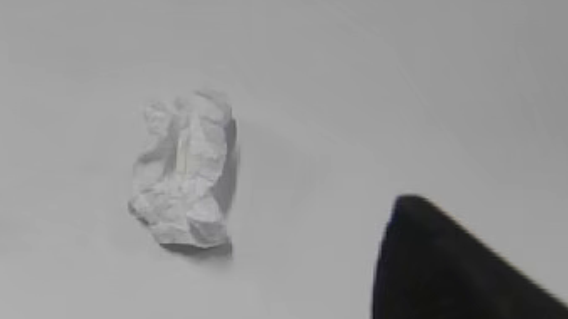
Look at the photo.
Is the breadth of the wad smaller than 2 centimetres? (Y/N)
Answer: N
Depth reading at the wad? Round it. Spell it out.
Answer: thirty-seven centimetres
